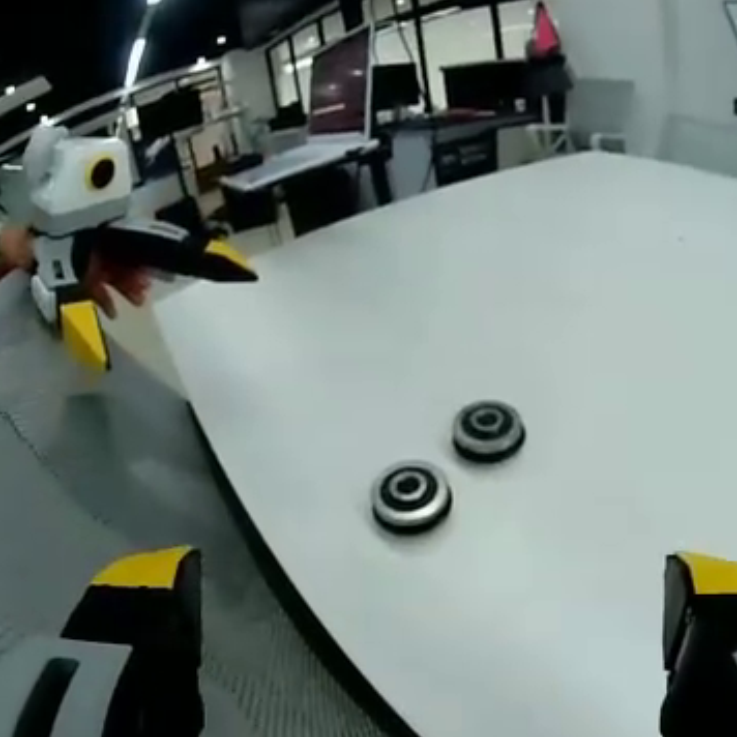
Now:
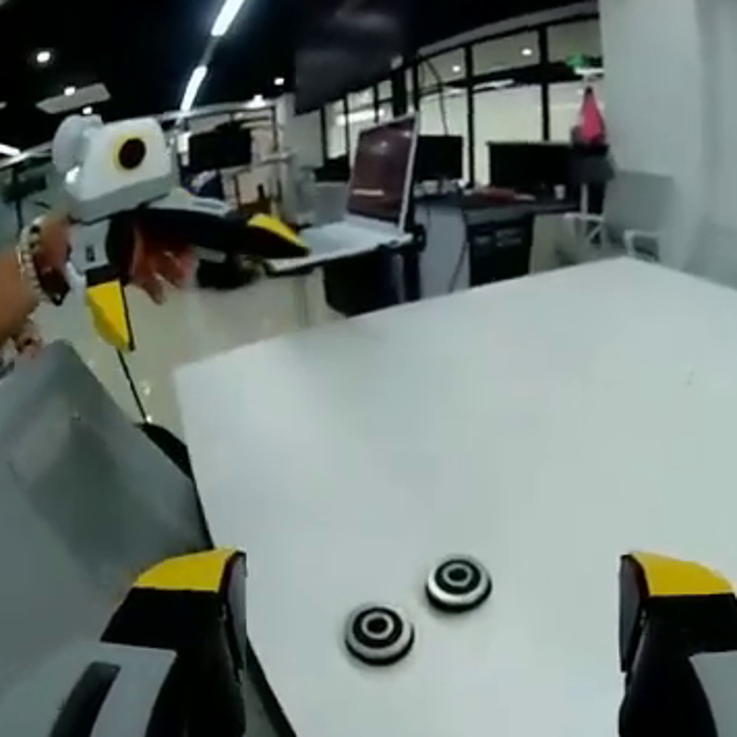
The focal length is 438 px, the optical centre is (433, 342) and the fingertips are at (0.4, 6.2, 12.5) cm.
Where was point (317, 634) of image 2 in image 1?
[341, 510]
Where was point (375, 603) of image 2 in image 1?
[402, 463]
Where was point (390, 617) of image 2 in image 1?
[421, 475]
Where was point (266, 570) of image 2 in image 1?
[269, 469]
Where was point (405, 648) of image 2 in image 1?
[441, 509]
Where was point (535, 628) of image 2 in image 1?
[572, 481]
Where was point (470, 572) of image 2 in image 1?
[501, 416]
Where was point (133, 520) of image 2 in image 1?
[120, 423]
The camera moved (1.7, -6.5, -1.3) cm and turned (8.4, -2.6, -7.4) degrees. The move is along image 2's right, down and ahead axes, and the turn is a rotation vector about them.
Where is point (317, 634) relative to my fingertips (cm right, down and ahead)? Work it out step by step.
Match in image 1: (341, 510)
Lens distortion: too large to triangulate
Depth by eye ≈ 23.4 cm
Right of the camera ≈ -7.6 cm
Down from the camera ≈ 19.1 cm
From the fingertips = (right, down, depth) − fingertips = (-7.6, 19.1, 23.4) − (0.4, 6.2, 12.5) = (-8.0, 12.9, 10.9) cm
Between the fingers? no
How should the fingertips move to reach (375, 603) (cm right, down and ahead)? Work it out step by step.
Match in image 1: (402, 463)
Lens distortion: too large to triangulate
Depth by eye ≈ 24.4 cm
Right of the camera ≈ -3.7 cm
Down from the camera ≈ 16.7 cm
From the fingertips = (right, down, depth) − fingertips = (-3.7, 16.7, 24.4) − (0.4, 6.2, 12.5) = (-4.1, 10.5, 11.9) cm
Between the fingers? no
